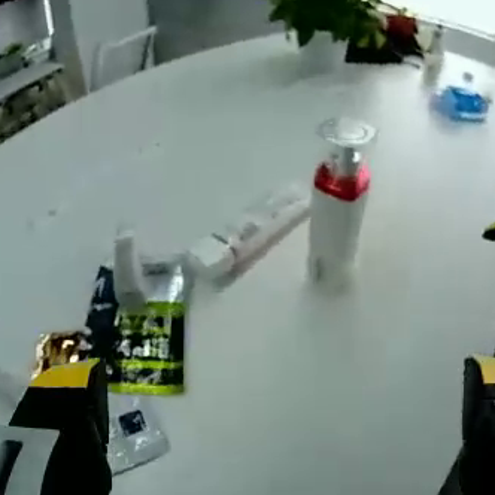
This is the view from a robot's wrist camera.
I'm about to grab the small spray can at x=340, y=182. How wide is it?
4.0 cm

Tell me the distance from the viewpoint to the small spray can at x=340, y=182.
22.7 cm

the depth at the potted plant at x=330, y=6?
70.6 cm

